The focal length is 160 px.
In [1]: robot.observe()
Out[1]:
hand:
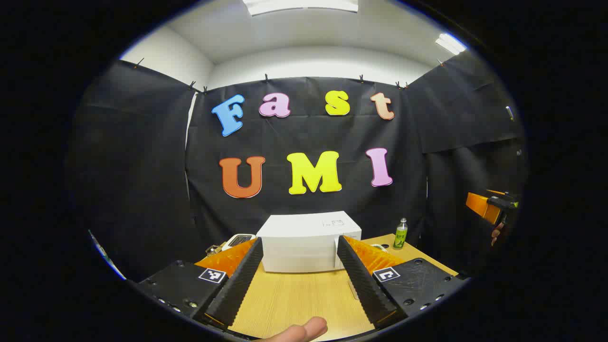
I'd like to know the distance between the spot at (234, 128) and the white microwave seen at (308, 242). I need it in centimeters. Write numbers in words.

ninety centimetres

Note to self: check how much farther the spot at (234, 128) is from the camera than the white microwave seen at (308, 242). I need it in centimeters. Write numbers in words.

forty-three centimetres

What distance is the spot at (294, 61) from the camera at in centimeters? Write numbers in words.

one hundred centimetres

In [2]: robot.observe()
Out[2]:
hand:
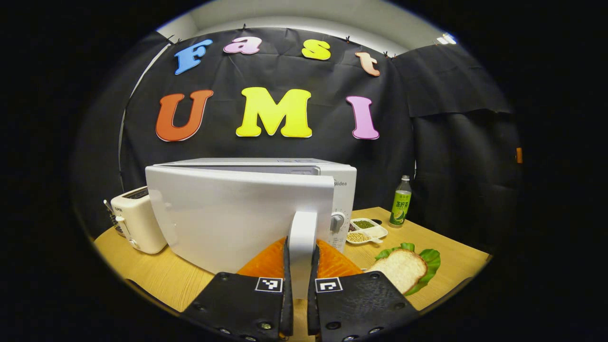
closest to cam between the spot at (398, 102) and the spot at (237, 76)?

the spot at (237, 76)

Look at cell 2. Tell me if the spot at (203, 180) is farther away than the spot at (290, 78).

no

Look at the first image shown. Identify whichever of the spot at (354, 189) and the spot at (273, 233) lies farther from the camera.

the spot at (354, 189)

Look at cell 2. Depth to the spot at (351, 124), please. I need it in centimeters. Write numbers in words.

seventy centimetres

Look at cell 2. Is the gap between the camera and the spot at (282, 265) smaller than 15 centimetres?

yes

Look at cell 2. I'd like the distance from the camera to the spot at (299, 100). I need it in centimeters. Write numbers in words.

sixty-four centimetres

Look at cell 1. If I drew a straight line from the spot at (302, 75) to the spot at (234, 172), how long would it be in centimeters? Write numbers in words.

ninety-eight centimetres

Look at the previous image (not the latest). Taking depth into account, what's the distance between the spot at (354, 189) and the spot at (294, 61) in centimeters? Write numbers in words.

one hundred thirty centimetres

